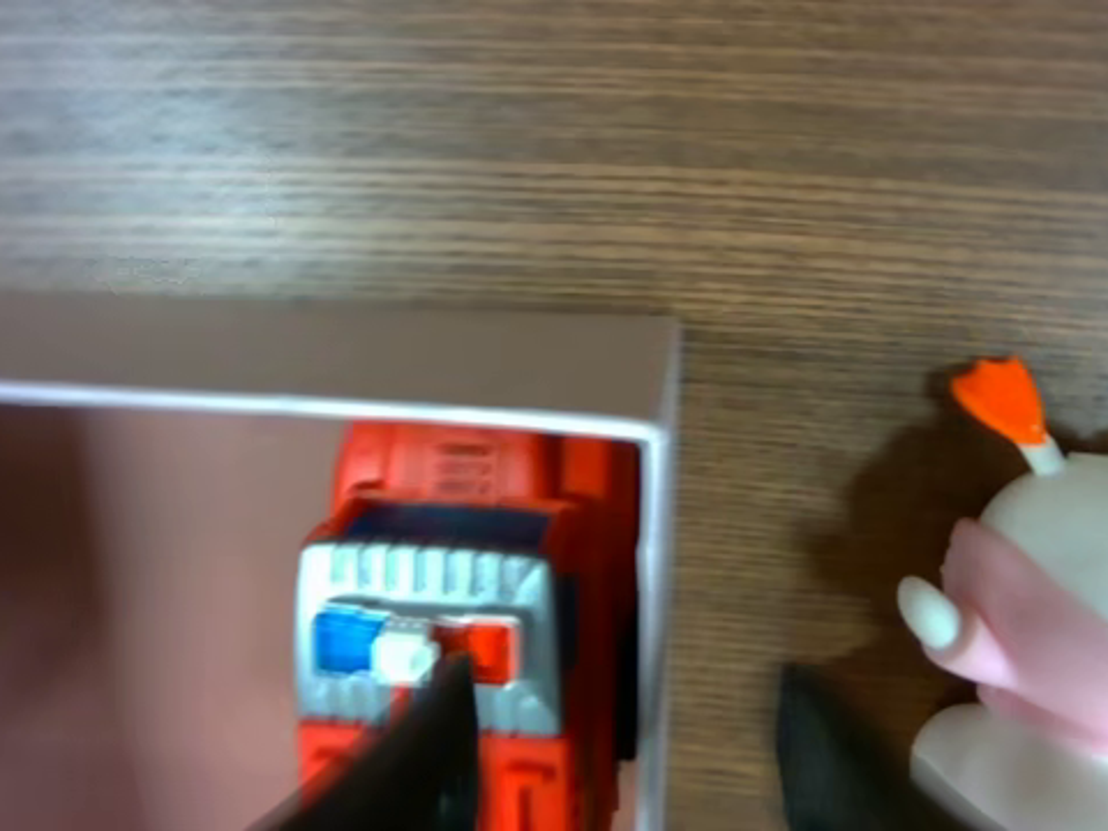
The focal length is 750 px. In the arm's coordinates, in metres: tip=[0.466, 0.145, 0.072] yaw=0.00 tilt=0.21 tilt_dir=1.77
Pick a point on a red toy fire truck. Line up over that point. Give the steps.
Red toy fire truck: at (467, 557)
Going straight down, the gripper lands at: (658, 487)
Offset right in the picture ≈ -0.025 m
Offset up in the picture ≈ 0.012 m (measured in the arm's xy plane; from this camera angle, the point appears below the landing spot)
Picture right, in the arm's axes = (cos(yaw), sin(yaw)) = (cos(0.00), sin(0.00)) = (1.000, 0.000)
Picture up, in the arm's axes = (-sin(yaw), cos(yaw)) = (0.000, 1.000)
Move = offset right × picture right + offset up × picture up = -0.025 × (1.000, 0.000) + 0.012 × (0.000, 1.000) = (-0.025, 0.012) m
Goal = tip + move = (0.466, 0.145) + (-0.025, 0.012) = (0.441, 0.157) m
Length of the move = √((-0.025)² + 0.012²) = 0.028 m
Lined up before moving (within 0.02 m)? 0.028 ≥ 0.02, so no
